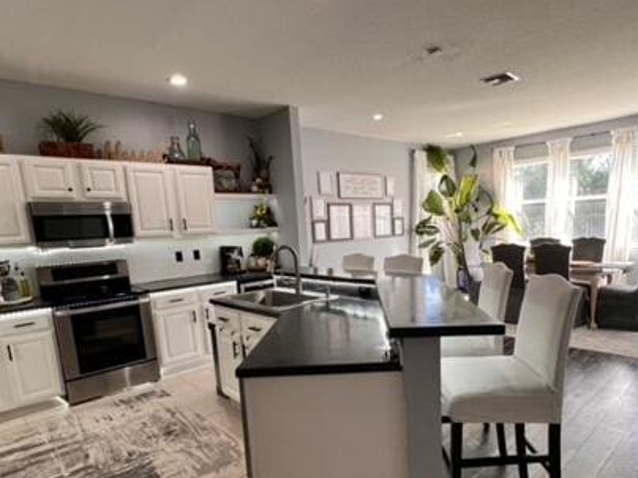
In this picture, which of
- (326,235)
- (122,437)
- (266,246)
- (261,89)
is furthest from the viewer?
(326,235)

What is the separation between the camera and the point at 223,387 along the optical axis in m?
3.15

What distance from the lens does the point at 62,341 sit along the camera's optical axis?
324 cm

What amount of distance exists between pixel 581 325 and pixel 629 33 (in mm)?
3221

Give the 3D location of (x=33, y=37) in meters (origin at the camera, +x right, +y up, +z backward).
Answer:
(-1.78, 1.24, -2.92)

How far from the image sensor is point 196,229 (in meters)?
4.26

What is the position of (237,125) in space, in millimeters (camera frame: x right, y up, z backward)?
(-905, 1259, -4955)

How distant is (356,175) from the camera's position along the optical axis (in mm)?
6278

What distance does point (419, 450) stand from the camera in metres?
1.34

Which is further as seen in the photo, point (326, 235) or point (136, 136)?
point (326, 235)

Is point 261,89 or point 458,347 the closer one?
point 458,347

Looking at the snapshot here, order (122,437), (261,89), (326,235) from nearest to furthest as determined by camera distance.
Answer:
(122,437) → (261,89) → (326,235)

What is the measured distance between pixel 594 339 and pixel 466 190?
10.4 feet

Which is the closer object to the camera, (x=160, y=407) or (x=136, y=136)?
(x=160, y=407)

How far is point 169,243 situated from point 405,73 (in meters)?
2.87

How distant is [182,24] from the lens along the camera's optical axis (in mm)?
2771

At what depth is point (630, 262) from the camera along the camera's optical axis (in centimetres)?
519

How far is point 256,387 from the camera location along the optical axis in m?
1.43

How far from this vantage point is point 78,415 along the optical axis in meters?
3.09

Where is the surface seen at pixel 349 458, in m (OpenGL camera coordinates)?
(0.12, -0.83, -1.41)

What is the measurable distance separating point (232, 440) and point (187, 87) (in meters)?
3.06

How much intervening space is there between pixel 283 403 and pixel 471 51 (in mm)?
2994

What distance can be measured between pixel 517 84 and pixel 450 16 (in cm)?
177
